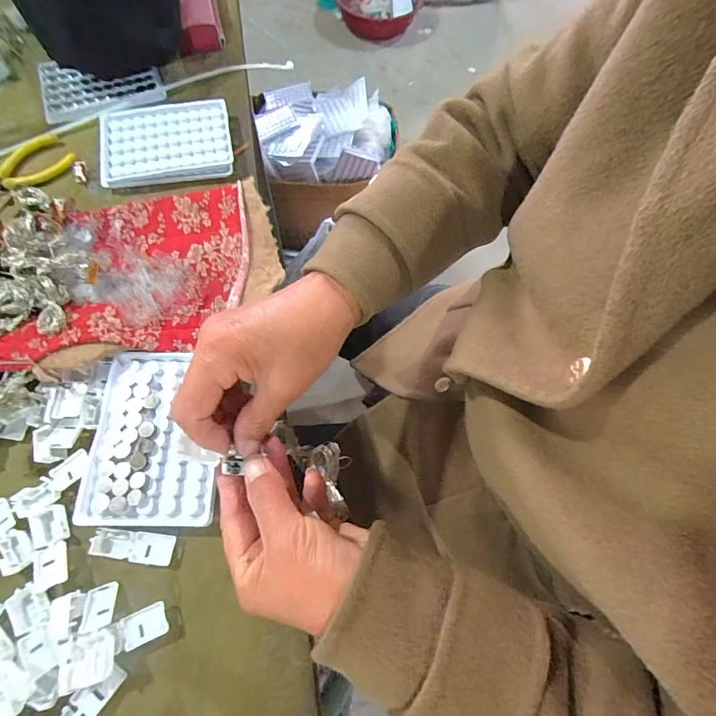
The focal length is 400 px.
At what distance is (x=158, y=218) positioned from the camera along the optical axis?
1.234ft

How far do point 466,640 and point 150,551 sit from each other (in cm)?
21.5

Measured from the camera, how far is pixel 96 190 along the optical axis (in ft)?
1.33

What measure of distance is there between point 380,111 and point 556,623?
3.460 ft

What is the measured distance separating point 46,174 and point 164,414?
29.4cm

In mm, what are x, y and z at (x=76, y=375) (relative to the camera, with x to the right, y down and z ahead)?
(-223, 14, 318)

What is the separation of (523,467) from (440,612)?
0.09 m

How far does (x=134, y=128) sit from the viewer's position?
0.42 metres

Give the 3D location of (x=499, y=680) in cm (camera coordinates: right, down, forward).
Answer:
(6.6, 15.1, 18.9)

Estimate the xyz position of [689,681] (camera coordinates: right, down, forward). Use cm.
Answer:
(10.7, 10.5, 13.0)

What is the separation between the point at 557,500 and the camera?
0.18 metres

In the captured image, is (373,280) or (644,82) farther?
(373,280)

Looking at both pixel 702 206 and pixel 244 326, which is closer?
pixel 702 206

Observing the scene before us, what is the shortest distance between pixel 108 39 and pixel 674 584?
2.063 feet

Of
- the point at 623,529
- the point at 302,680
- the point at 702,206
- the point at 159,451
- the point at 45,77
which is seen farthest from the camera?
the point at 45,77

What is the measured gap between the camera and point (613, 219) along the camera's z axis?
176 mm

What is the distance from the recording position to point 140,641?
258 mm

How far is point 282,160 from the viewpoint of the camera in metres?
0.93

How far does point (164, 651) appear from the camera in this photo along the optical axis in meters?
0.27

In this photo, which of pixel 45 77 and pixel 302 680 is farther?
pixel 45 77

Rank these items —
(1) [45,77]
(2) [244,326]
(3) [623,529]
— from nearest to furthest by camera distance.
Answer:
1. (3) [623,529]
2. (2) [244,326]
3. (1) [45,77]

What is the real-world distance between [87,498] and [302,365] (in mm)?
192

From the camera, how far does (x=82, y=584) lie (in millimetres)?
274
